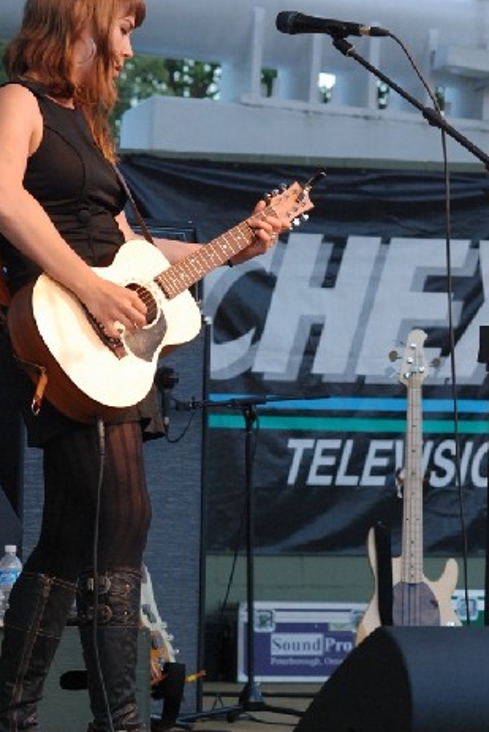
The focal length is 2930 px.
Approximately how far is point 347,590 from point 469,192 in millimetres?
1818

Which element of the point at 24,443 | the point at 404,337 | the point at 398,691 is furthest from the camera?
the point at 404,337

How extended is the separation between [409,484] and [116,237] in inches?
183

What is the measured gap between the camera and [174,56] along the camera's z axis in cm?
1417

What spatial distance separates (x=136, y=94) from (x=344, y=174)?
78.5 ft

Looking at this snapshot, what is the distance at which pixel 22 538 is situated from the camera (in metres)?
10.5

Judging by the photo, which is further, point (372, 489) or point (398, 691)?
point (372, 489)

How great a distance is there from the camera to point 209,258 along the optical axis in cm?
669

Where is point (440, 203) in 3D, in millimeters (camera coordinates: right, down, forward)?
(856, -711, 12783)

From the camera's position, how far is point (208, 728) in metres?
10.6

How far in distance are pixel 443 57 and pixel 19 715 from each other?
25.7ft

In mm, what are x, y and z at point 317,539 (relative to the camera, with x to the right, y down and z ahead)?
(310, 741, 12480)

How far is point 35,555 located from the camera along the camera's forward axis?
6.38 m

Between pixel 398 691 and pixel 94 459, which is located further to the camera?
pixel 94 459

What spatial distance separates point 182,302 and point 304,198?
0.69 m

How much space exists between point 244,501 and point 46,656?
6.08 m

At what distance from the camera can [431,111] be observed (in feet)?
24.2

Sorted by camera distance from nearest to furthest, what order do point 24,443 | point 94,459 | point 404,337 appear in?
1. point 94,459
2. point 24,443
3. point 404,337

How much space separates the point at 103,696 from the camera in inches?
246

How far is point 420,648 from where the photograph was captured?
4196mm

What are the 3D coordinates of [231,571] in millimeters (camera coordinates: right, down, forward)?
(-53, 868, 12383)

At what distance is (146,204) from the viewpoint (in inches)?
481

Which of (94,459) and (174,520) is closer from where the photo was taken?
(94,459)
